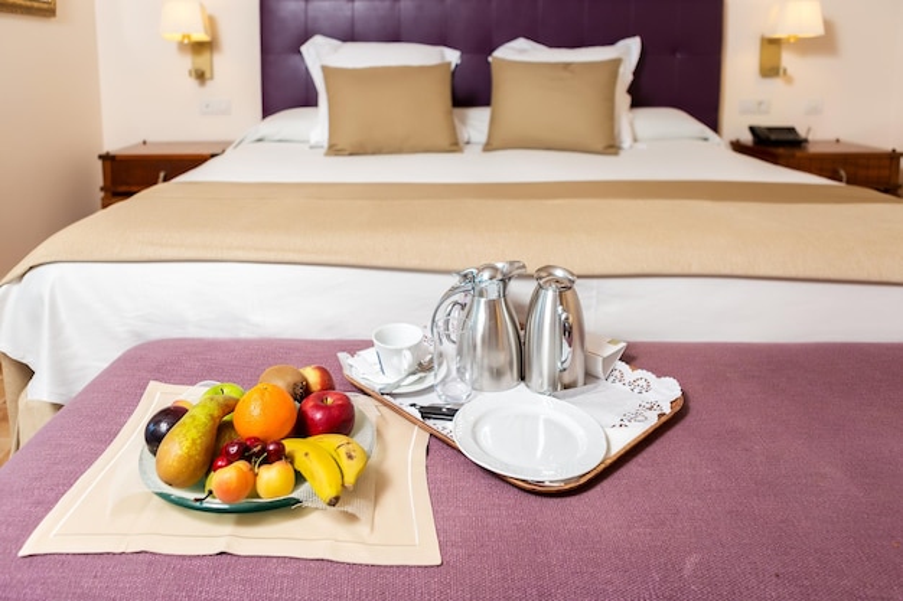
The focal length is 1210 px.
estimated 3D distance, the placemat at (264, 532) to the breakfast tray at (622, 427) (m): 0.50
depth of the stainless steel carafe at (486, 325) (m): 1.68
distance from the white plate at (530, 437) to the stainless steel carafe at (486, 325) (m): 0.19
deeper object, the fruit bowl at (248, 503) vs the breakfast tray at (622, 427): breakfast tray
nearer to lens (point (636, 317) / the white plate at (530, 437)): white plate at (530, 437)
